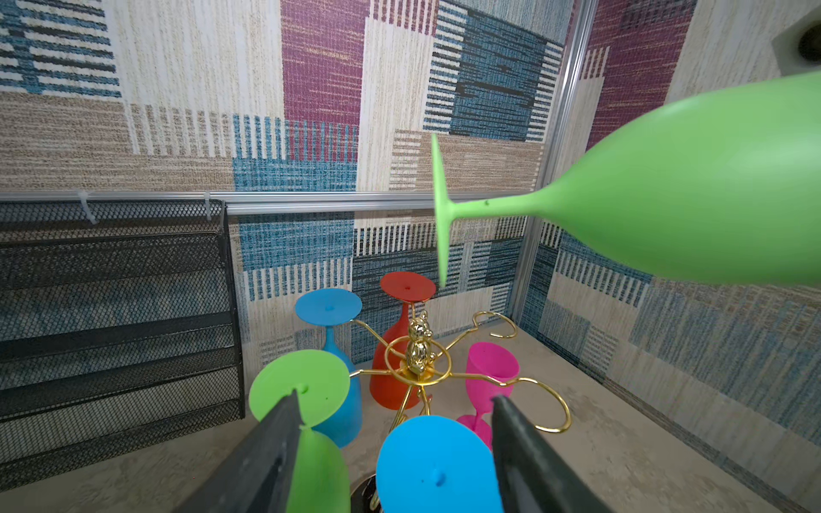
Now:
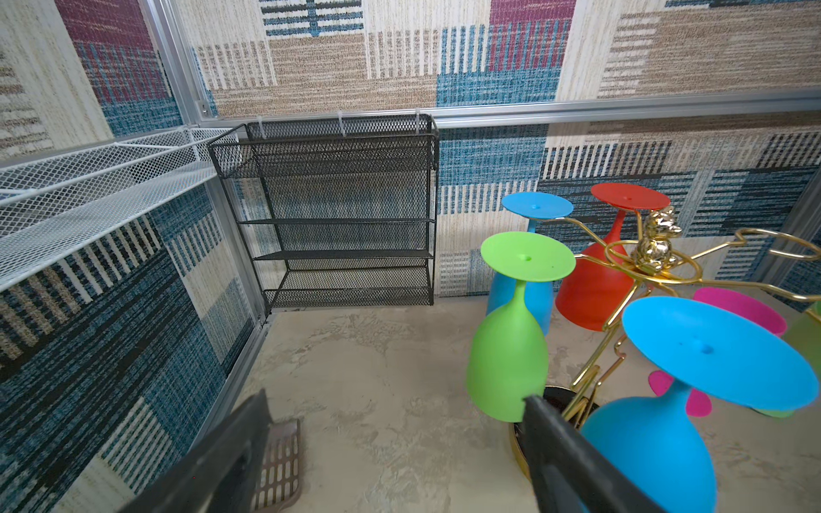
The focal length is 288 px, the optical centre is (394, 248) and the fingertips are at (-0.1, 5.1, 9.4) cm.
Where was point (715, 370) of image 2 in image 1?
[445, 502]
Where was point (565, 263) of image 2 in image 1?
[338, 391]
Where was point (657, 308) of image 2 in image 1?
[406, 439]
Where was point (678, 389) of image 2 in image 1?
out of view
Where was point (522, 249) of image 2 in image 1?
[301, 375]
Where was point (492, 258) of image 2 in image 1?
[271, 391]
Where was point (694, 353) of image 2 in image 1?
[431, 487]
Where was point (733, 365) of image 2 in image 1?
[456, 495]
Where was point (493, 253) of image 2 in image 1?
[271, 384]
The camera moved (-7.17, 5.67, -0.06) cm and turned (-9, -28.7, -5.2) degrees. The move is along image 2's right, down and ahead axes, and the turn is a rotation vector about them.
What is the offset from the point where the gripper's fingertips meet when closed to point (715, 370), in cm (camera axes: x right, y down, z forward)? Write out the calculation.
Match in image 1: (445, 502)
Lens distortion: small
Corrected for the turn = (445, 502) rotated by (9, 28.7, 5.2) degrees = (578, 483)
Shift in x = 578 − 715 = -137 px
Pixels from centre = 578 − 394 = 184 px
Depth = (focal length × move right − pixels from centre × move ahead) / shift = (288 × (-7.17) − 184 × (-0.06)) / (-137) = (-2064.96 − (-11.04)) / (-137) = -2053.92 / (-137) = 15.0 cm
Right of the camera ≈ 16.8 cm
Down from the camera ≈ 6.0 cm
Offset = (right, down, depth) − fingertips = (16.8, 6.0, 15.0) − (-0.1, 5.1, 9.4) = (16.9, 0.9, 5.6) cm
Between the fingers? no
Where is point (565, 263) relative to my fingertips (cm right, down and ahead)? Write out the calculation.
Match in image 1: (338, 391)
Lens distortion: small
Corrected for the turn = (338, 391) rotated by (9, 28.7, 5.2) degrees = (474, 341)
Shift in x = 474 − 565 = -91 px
Pixels from centre = 474 − 394 = 80 px
Depth = (focal length × move right − pixels from centre × move ahead) / shift = (288 × (-7.17) − 80 × (-0.06)) / (-91) = (-2064.96 − (-4.8)) / (-91) = -2060.16 / (-91) = 22.6 cm
Right of the camera = (x − centre x) × depth / focal length = (565 − 394) × 22.6 / 288 = 13.4 cm
Down from the camera = (y − centre y) × depth / focal length = (263 − 248) × 22.6 / 288 = 1.2 cm
Offset = (right, down, depth) − fingertips = (13.4, 1.2, 22.6) − (-0.1, 5.1, 9.4) = (13.5, -3.9, 13.2) cm
Between the fingers? no
